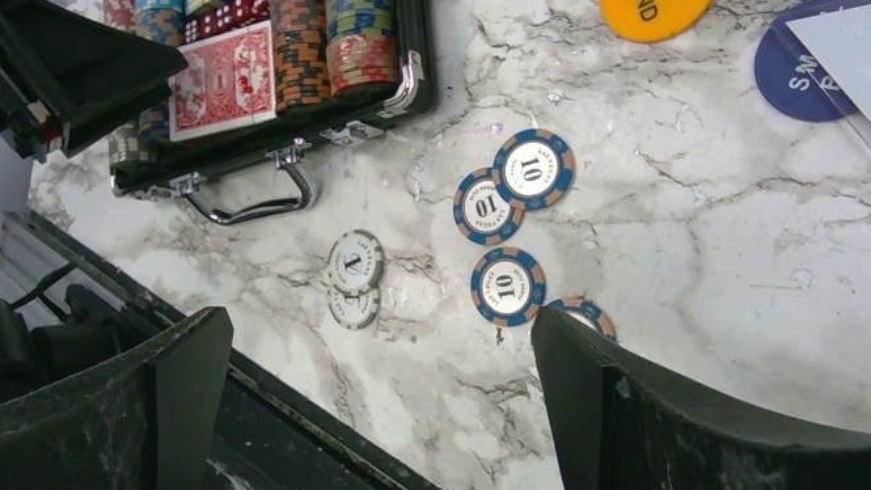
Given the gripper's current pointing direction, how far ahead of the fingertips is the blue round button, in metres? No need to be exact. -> I'd say 0.11 m.
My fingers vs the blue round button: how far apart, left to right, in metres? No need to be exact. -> For the blue round button: 0.15 m right.
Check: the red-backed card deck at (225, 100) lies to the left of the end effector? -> Yes.
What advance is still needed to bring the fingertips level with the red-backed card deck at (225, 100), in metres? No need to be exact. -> 0.24 m more.
